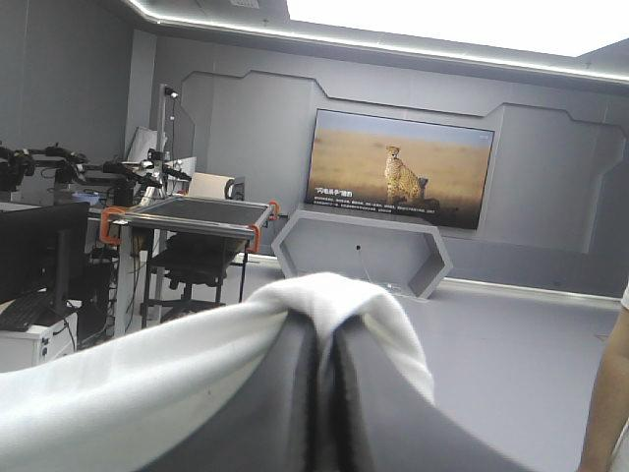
The image puts the spot at (453,125) at a depth of 15.0 feet.
Measured from the camera, the spot at (548,109) is 14.7 feet away.
The camera sees the spot at (425,251) at a depth of 14.3 feet.
Taking depth into account, the spot at (525,147) and the spot at (425,251) are 4.4 feet apart.
The camera sees the spot at (525,147) at a depth of 14.8 feet.
